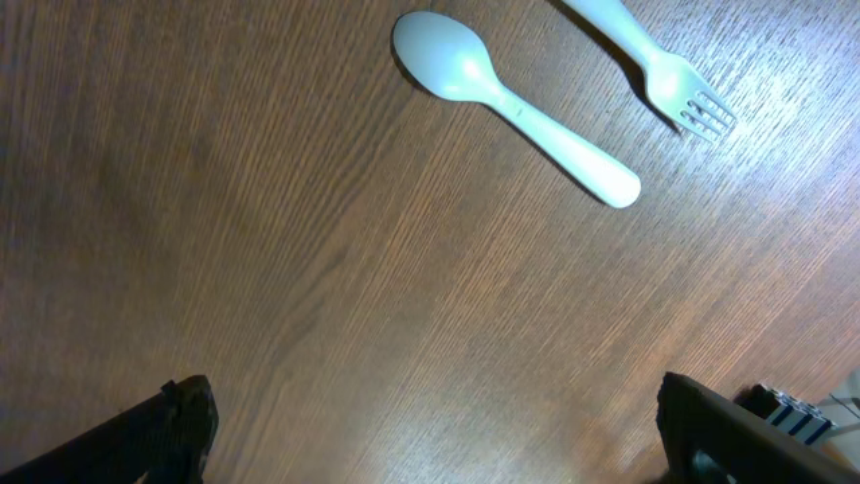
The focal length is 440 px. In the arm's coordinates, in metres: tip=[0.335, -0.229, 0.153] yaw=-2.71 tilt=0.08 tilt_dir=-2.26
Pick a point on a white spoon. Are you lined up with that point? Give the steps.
White spoon: at (444, 54)
Spot straight below the gripper: (406, 192)
Gap right in the image ≈ 0.019 m
Gap up in the image ≈ 0.072 m
Image right, in the arm's axes = (cos(yaw), sin(yaw)) = (cos(-2.71), sin(-2.71)) = (-0.908, -0.418)
Image up, in the arm's axes = (-sin(yaw), cos(yaw)) = (0.418, -0.908)
Move = gap right · image right + gap up · image up = 0.019 · (-0.908, -0.418) + 0.072 · (0.418, -0.908) = (0.013, -0.073) m
New position = tip + move = (0.335, -0.229) + (0.013, -0.073) = (0.348, -0.302) m
Distance to move = √(0.013² + (-0.073)²) = 0.074 m
Lined up (within 0.02 m)? 0.074 ≥ 0.02, so no
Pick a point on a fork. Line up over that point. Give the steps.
Fork: at (681, 94)
Spot straight below the gripper: (406, 192)
Gap right in the image ≈ 0.145 m
Gap up in the image ≈ 0.053 m
Image right, in the arm's axes = (cos(yaw), sin(yaw)) = (cos(-2.71), sin(-2.71)) = (-0.908, -0.418)
Image up, in the arm's axes = (-sin(yaw), cos(yaw)) = (0.418, -0.908)
Move = gap right · image right + gap up · image up = 0.145 · (-0.908, -0.418) + 0.053 · (0.418, -0.908) = (-0.110, -0.109) m
New position = tip + move = (0.335, -0.229) + (-0.110, -0.109) = (0.225, -0.338) m
Distance to move = √((-0.110)² + (-0.109)²) = 0.155 m
Already lined up (within 0.02 m)? 0.155 ≥ 0.02, so no
